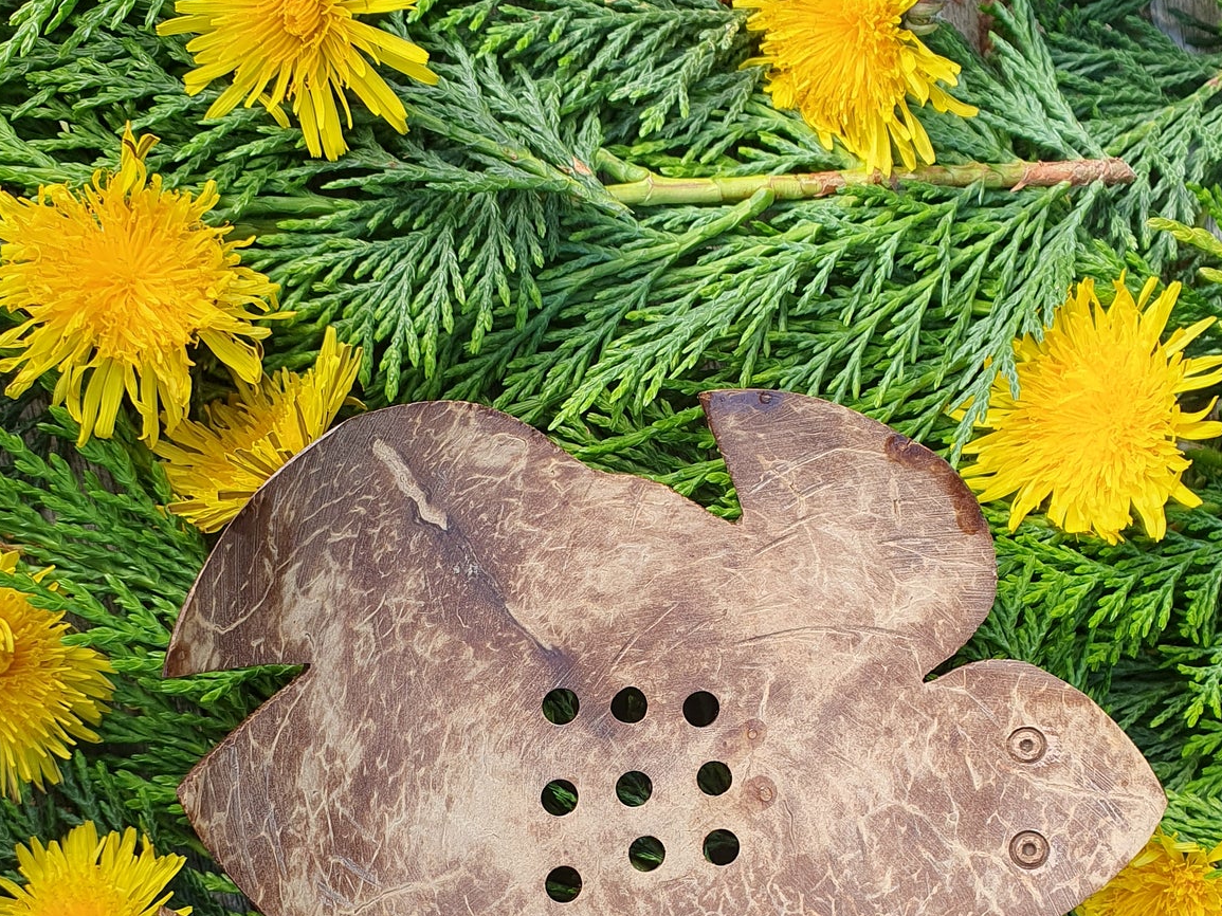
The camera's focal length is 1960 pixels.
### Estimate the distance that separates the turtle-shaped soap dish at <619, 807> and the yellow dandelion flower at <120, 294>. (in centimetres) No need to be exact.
Approximately 10 centimeters.

